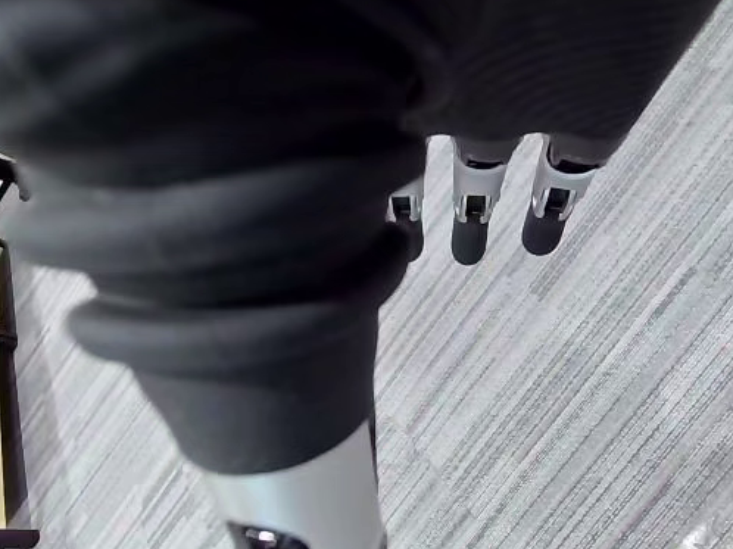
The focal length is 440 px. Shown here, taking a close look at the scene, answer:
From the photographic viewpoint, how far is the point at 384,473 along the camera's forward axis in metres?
0.736

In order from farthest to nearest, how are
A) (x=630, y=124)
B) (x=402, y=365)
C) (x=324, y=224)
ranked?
(x=402, y=365) → (x=630, y=124) → (x=324, y=224)

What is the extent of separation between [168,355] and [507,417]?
2.174ft

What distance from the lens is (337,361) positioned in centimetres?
7.1

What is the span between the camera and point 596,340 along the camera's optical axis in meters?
0.614

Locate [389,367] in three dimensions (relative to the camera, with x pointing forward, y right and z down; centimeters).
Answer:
(81.0, 4.3, 17.2)

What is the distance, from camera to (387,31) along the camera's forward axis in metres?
0.056

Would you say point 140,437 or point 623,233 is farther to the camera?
point 140,437

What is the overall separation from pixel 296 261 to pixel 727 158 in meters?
0.766

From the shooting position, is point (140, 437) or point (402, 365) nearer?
point (402, 365)

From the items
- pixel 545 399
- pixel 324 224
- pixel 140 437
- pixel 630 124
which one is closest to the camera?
pixel 324 224

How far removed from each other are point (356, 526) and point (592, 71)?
92 millimetres

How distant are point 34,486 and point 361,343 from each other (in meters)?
1.841

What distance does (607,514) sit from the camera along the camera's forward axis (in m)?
0.532

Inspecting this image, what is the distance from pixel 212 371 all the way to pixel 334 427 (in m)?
0.024

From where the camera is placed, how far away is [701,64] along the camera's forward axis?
67.8cm

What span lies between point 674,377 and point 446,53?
64.0 centimetres

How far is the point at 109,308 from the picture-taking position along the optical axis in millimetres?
67

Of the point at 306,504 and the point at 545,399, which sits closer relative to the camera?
the point at 306,504

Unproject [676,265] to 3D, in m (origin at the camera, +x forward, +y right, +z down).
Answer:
(0.591, 0.427, -0.012)

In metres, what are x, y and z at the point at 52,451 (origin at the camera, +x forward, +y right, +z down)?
(1.434, -0.999, 0.565)

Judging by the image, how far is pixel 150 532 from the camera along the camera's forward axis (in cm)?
102.4

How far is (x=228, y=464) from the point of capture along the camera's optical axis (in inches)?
2.97
